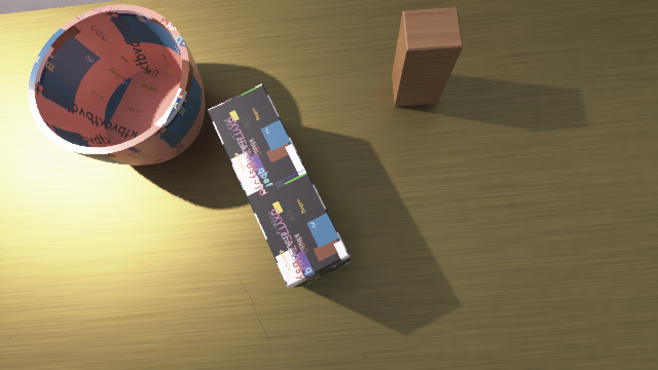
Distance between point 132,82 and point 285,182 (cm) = 17
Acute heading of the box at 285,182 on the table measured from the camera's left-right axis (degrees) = 64
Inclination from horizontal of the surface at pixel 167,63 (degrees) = 71
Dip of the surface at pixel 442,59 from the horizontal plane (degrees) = 90
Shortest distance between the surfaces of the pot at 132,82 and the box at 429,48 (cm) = 13
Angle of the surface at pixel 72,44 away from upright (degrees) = 4
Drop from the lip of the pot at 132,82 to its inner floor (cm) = 6
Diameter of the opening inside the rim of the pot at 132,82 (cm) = 9
